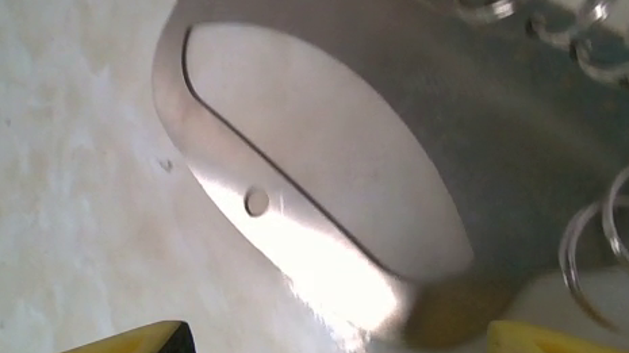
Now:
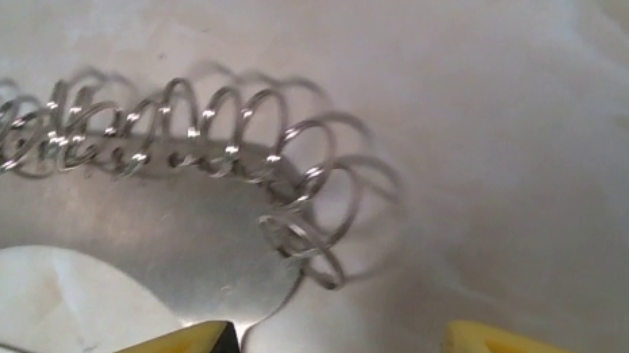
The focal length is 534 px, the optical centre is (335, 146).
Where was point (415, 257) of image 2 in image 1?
out of view
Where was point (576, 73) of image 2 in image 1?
out of view
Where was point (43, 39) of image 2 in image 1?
out of view
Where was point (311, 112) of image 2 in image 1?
out of view
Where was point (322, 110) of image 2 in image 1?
out of view
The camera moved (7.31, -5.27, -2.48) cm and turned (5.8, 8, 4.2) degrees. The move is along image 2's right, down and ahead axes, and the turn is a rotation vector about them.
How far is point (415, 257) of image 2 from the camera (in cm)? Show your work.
Same point in image 1: out of view, so can't triangulate
Estimated depth ≈ 11.4 cm
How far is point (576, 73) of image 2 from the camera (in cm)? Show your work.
Same point in image 1: out of view, so can't triangulate
Estimated depth ≈ 10.8 cm
